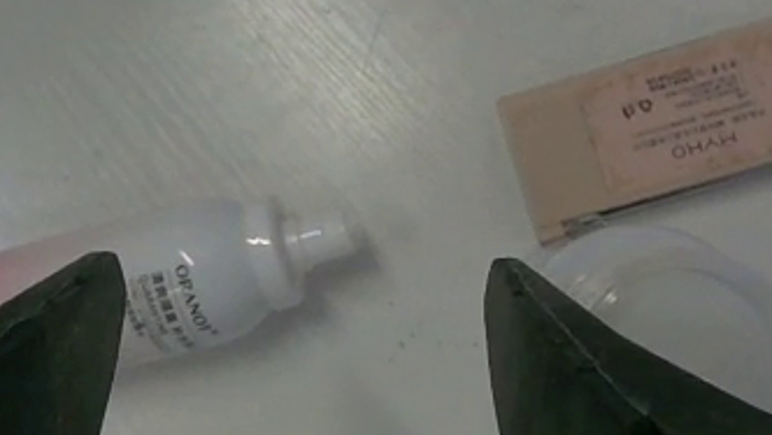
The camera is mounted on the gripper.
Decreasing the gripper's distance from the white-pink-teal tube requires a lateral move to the left.
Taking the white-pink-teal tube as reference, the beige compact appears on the right side in the photo.
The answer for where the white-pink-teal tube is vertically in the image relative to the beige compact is down.
